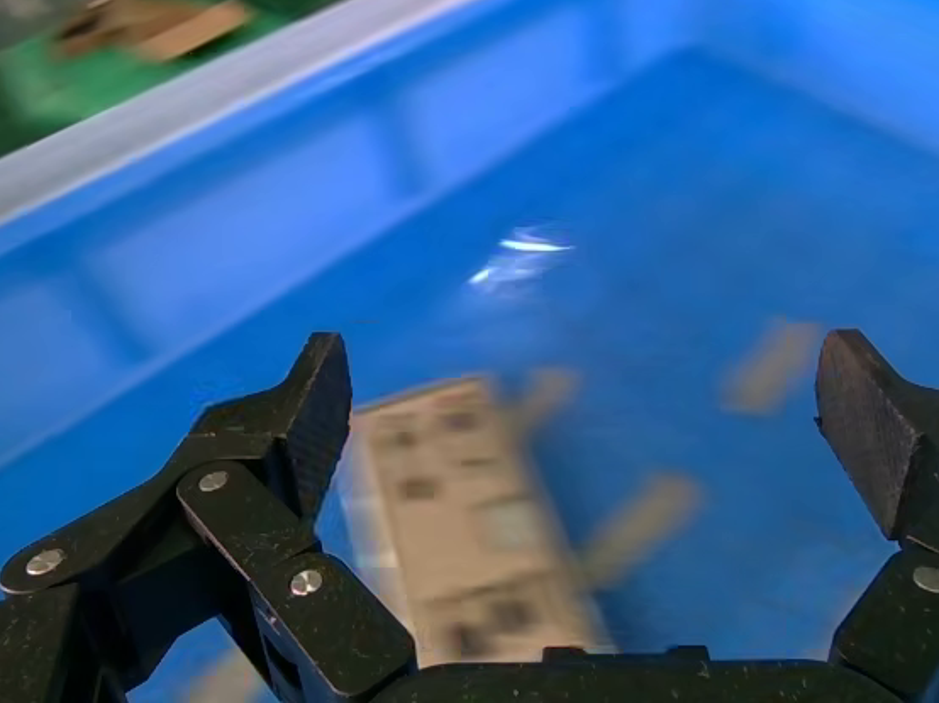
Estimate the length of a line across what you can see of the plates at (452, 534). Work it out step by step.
Real span: about 4.5 cm
Endpoints: (380, 559), (545, 503)
Span in pixels = sqrt((545 - 380)^2 + (559 - 503)^2) = 174 px
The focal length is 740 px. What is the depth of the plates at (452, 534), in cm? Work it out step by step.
Distance = focal length * real span / span in pixels = 740 * 4.5 / 174 = 19.1 cm
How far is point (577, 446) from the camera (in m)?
0.237
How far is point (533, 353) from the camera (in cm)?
26.4
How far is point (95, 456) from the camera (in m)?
0.243
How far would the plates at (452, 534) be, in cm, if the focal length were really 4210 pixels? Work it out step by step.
Distance = focal length * real span / span in pixels = 4210 * 4.5 / 174 = 108.9 cm
